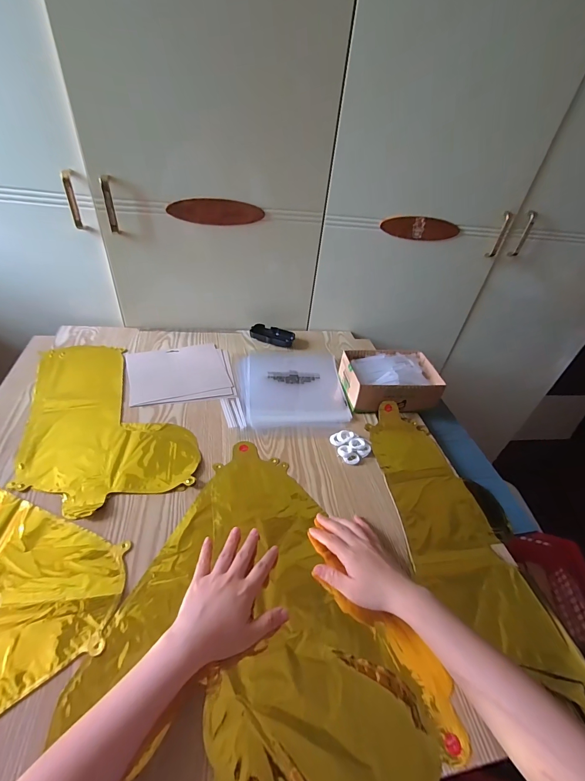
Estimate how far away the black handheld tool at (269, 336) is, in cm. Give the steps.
Edges: (250, 329), (293, 341)
Actual size across the view ≈ 11.3 cm
Size in pixels = √((293 - 250)² + (341 - 329)²) = 45 px
Focal length ≈ 340 px
Distance = focal length · actual size / size in pixels = 340 · 11.3 / 45 = 85.4 cm
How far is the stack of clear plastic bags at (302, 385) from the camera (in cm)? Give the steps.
Edges: (239, 388), (342, 388)
Actual size across the view ≈ 22.0 cm
Size in pixels = 342 - 239 = 103 px
Distance = focal length · actual size / size in pixels = 340 · 22.0 / 103 = 72.6 cm
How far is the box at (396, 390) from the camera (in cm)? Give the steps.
Edges: (340, 383), (445, 383)
Actual size across the view ≈ 21.7 cm
Size in pixels = 445 - 340 = 105 px
Distance = focal length · actual size / size in pixels = 340 · 21.7 / 105 = 70.3 cm
